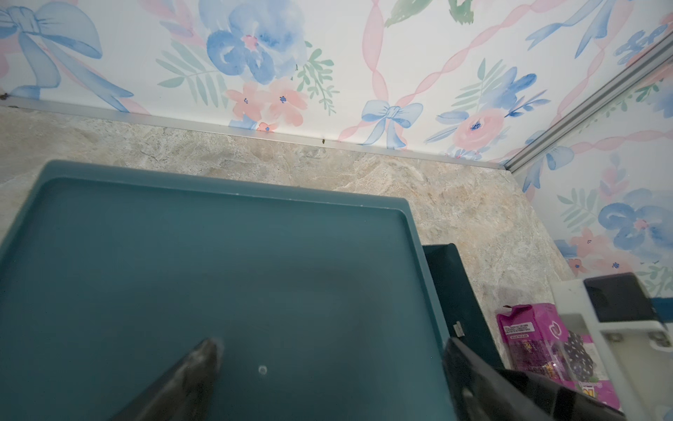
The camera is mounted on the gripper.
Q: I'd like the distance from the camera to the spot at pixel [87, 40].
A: 31.5 cm
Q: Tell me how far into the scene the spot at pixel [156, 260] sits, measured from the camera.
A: 10.5 cm
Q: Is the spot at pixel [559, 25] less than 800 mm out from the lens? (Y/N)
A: Y
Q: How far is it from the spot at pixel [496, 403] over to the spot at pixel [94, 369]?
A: 13.1 cm
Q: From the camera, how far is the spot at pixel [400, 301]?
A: 13.5 cm
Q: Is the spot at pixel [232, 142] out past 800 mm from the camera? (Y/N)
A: N
